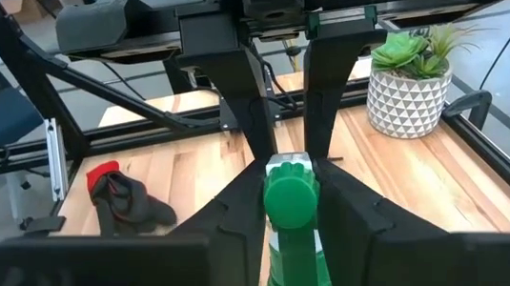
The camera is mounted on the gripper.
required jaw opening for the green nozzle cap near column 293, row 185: 0.014 metres.
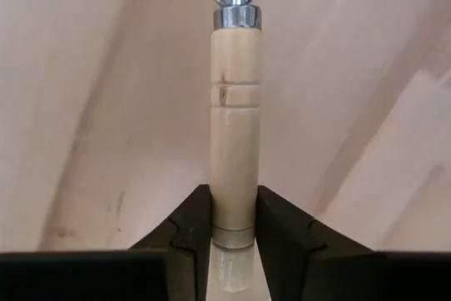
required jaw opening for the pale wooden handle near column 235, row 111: 0.016 metres.
